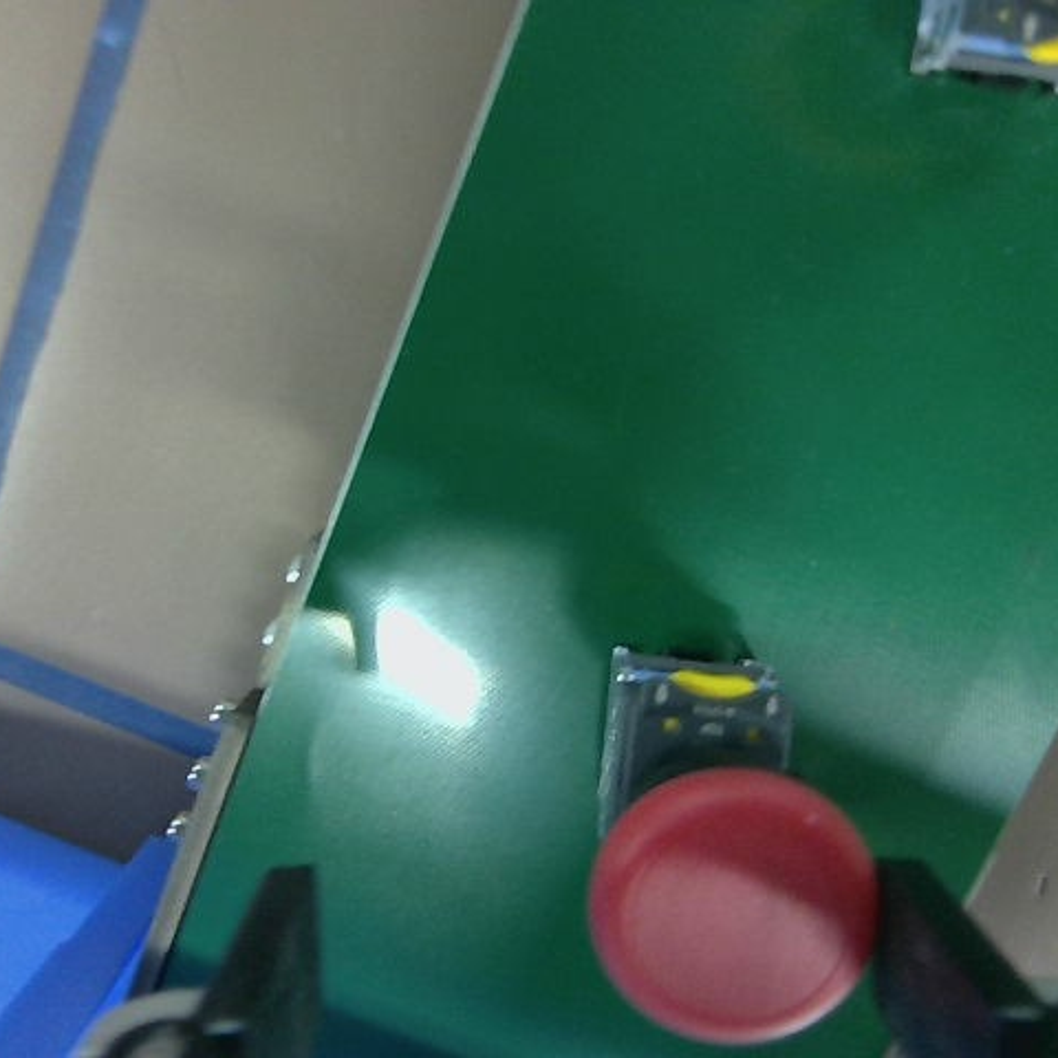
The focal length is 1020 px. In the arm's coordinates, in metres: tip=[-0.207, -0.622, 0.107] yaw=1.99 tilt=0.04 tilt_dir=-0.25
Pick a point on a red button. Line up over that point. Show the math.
Red button: at (732, 907)
Spot straight below the gripper: (587, 899)
Gap right in the image ≈ 0.021 m
Gap up in the image ≈ 0.005 m
Image right, in the arm's axes = (cos(yaw), sin(yaw)) = (cos(1.99), sin(1.99)) = (-0.407, 0.913)
Image up, in the arm's axes = (-sin(yaw), cos(yaw)) = (-0.913, -0.407)
Move = gap right × image right + gap up × image up = 0.021 × (-0.407, 0.913) + 0.005 × (-0.913, -0.407) = (-0.013, 0.017) m
Target = tip + move = (-0.207, -0.622) + (-0.013, 0.017) = (-0.220, -0.605) m
Length of the move = √((-0.013)² + 0.017²) = 0.021 m
Already lined up (within 0.02 m)? 0.021 ≥ 0.02, so no
